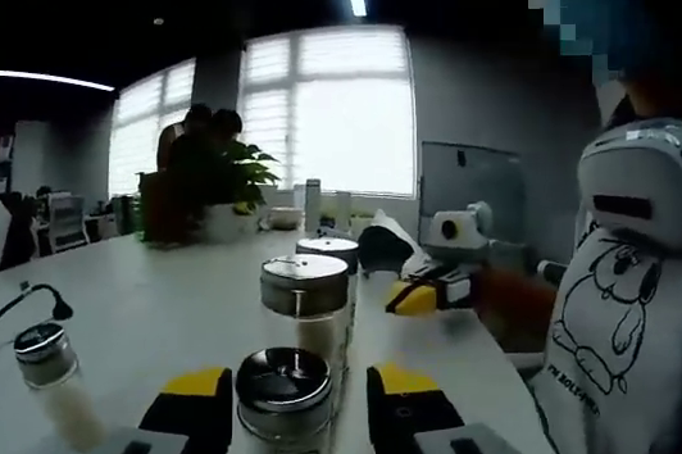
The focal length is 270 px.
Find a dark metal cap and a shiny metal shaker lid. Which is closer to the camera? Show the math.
Dark metal cap: at (277, 378), depth: about 11.3 cm
Shiny metal shaker lid: at (300, 285), depth: about 14.9 cm
Compare the depths: 11.3 < 14.9
Answer: dark metal cap
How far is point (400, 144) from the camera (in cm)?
213.6
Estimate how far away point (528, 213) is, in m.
1.747
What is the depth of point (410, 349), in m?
0.279
